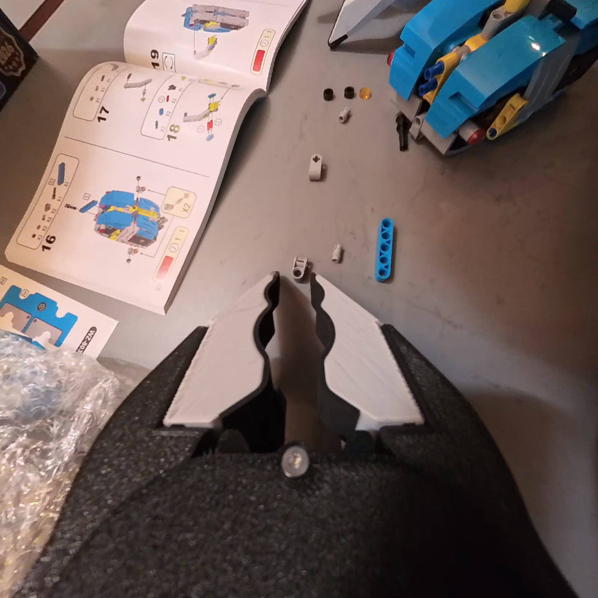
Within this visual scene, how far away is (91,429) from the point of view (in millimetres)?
107

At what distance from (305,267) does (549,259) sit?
0.473 feet

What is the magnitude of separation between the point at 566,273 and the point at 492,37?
13.3 cm

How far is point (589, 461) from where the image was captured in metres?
0.122

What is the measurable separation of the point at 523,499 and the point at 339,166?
0.694 feet

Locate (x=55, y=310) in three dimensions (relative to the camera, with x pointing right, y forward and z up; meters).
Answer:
(-0.157, 0.162, -0.008)

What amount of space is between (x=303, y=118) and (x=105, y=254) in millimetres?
170

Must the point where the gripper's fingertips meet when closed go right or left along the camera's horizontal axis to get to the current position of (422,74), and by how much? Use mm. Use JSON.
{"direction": "right", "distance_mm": 71}

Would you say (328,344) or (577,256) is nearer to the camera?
(328,344)

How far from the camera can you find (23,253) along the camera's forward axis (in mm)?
172

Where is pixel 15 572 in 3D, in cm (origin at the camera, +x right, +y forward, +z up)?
(-9.9, 8.8, -9.5)

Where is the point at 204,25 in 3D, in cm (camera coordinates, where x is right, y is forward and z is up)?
(-7.5, 19.9, 21.7)

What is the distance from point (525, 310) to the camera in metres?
0.142

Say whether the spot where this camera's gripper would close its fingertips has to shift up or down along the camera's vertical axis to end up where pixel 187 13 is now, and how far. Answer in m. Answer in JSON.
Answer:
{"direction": "up", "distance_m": 0.218}

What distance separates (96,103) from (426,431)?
27.5 centimetres

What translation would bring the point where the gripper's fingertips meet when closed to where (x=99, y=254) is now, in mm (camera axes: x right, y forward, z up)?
(-133, 14, 15)

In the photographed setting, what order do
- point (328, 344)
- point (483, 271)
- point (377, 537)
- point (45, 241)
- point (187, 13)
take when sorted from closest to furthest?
point (377, 537) → point (328, 344) → point (483, 271) → point (45, 241) → point (187, 13)

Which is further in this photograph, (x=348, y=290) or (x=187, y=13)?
(x=187, y=13)

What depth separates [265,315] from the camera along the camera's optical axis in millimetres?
100

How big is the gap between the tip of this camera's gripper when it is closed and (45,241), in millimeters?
177

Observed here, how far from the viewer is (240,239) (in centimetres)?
16.7

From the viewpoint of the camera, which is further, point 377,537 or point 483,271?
point 483,271

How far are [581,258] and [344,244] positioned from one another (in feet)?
0.450

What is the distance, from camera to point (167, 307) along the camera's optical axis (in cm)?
15.9

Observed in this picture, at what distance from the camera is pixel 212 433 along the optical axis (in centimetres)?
6.2

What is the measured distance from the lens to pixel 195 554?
0.131 ft

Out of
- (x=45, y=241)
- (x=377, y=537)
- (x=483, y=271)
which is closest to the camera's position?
(x=377, y=537)
